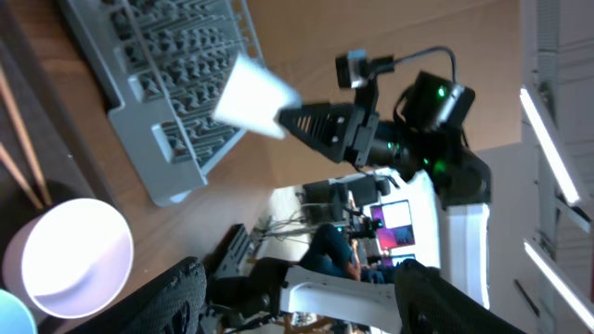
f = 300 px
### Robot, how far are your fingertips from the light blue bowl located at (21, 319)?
11.8 in

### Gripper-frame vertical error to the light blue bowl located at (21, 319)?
down by 6.1 in

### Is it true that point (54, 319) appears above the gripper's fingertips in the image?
no

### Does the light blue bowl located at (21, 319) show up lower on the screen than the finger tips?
yes

